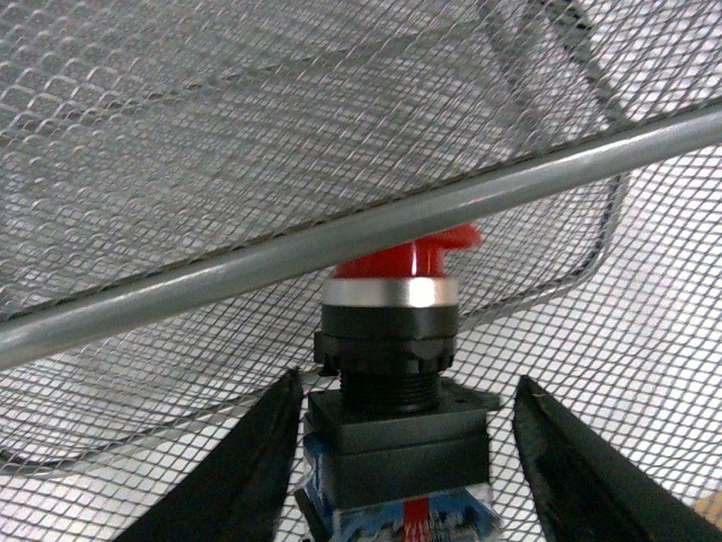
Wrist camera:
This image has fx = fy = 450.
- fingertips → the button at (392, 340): 1.6 centimetres
